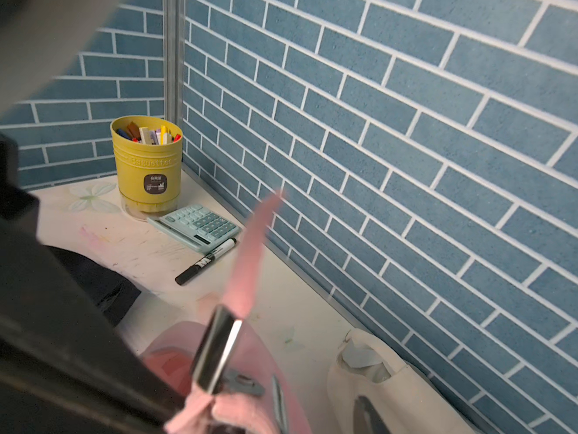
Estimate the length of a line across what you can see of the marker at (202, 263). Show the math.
Real size ≈ 14.4 cm
Endpoints: (177, 282), (235, 239)
Apparent size = √((235 − 177)² + (282 − 239)²) = 72 px
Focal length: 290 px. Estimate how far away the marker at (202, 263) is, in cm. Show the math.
Depth = focal length × real size / apparent size = 290 × 14.4 / 72 = 58.0 cm
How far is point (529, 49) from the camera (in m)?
0.31
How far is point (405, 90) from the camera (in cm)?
39.4
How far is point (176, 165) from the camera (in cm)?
56.2
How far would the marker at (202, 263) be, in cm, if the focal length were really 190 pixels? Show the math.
Depth = focal length × real size / apparent size = 190 × 14.4 / 72 = 38.0 cm
